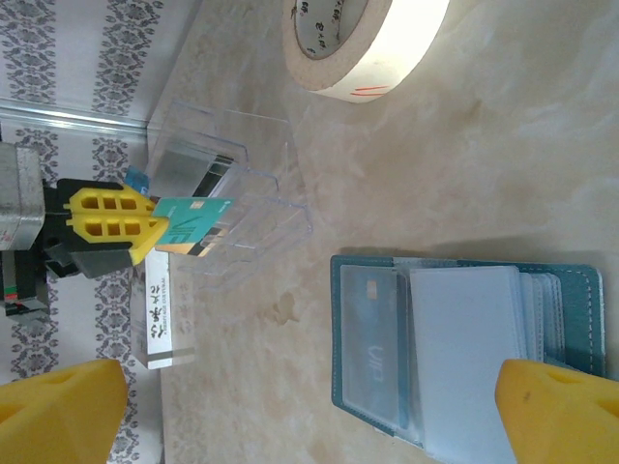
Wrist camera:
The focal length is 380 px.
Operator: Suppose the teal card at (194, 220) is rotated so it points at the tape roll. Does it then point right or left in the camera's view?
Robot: Right
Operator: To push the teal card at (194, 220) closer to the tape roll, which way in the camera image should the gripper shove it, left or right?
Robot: Right
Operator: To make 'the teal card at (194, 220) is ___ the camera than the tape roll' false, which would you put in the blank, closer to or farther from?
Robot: Closer to
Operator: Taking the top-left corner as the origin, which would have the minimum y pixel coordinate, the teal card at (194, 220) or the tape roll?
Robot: The tape roll
